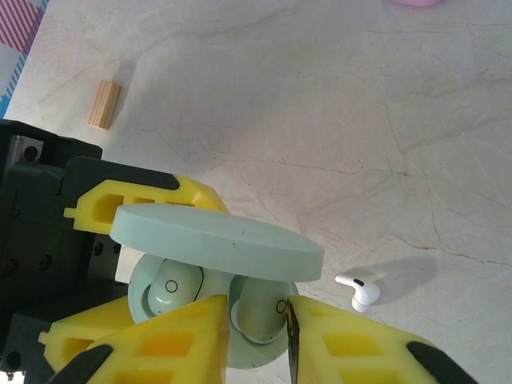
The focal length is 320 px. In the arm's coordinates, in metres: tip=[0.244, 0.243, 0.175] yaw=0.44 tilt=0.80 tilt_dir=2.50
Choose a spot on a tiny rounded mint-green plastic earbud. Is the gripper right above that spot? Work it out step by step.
Tiny rounded mint-green plastic earbud: at (174, 287)
Going straight down, the gripper lands at: (257, 311)
Offset right in the image: about -0.026 m
Offset up in the image: about 0.007 m
Image right, in the arm's axes = (cos(yaw), sin(yaw)) = (cos(0.44), sin(0.44)) = (0.905, 0.426)
Image up, in the arm's axes = (-sin(yaw), cos(yaw)) = (-0.426, 0.905)
Move = offset right * image right + offset up * image up = -0.026 * (0.905, 0.426) + 0.007 * (-0.426, 0.905) = (-0.027, -0.005) m
Goal = tip + move = (0.244, 0.243) + (-0.027, -0.005) = (0.217, 0.238) m
Distance to move = sqrt((-0.027)^2 + (-0.005)^2) = 0.027 m
Lined up (within 0.02 m)? 0.027 >= 0.02, so no
